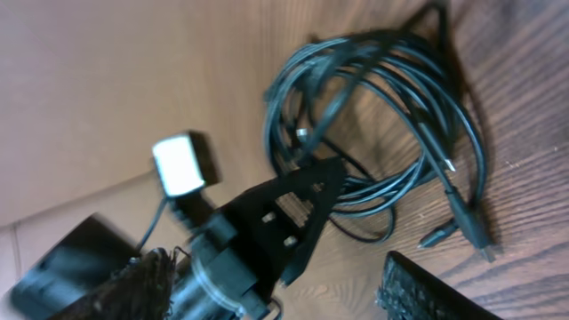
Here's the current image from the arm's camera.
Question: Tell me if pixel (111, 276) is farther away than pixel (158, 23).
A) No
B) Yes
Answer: A) No

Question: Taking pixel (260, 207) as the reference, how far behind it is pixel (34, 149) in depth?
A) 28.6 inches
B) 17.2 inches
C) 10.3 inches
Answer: B) 17.2 inches

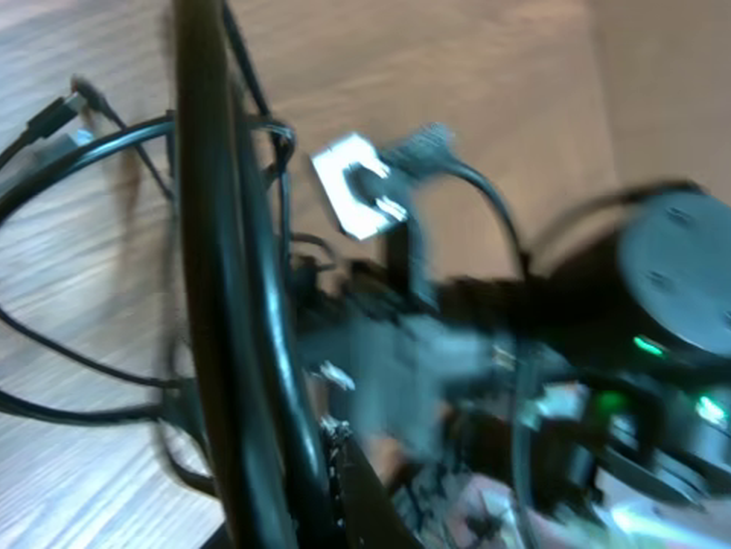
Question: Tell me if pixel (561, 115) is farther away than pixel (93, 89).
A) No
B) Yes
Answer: B) Yes

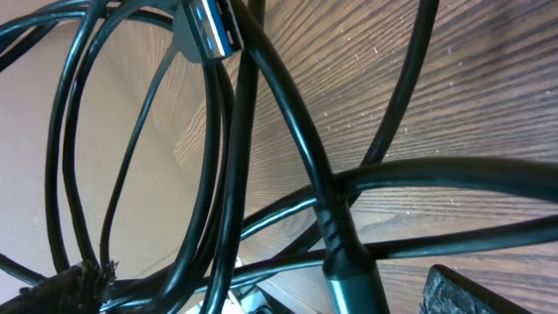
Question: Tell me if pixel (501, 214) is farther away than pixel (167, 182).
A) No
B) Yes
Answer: A) No

